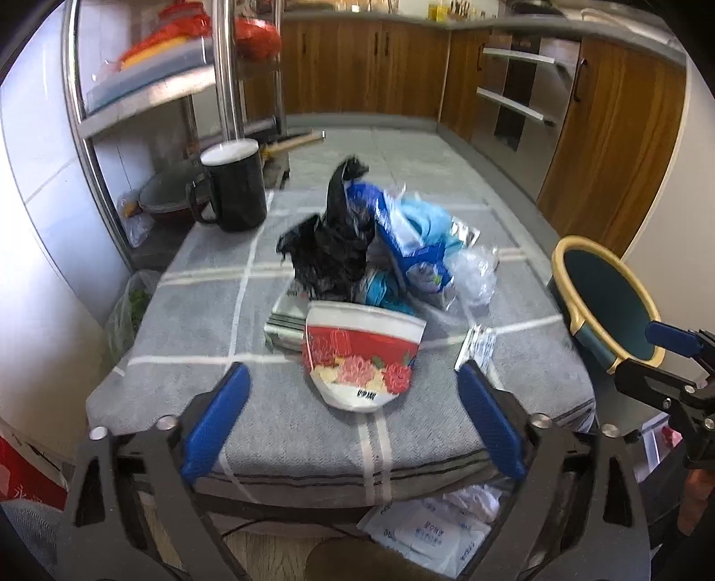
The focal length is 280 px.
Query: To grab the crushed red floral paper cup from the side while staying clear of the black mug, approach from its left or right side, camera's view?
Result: right
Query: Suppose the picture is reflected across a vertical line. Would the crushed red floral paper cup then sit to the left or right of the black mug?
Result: left
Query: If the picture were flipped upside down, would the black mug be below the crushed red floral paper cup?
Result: yes
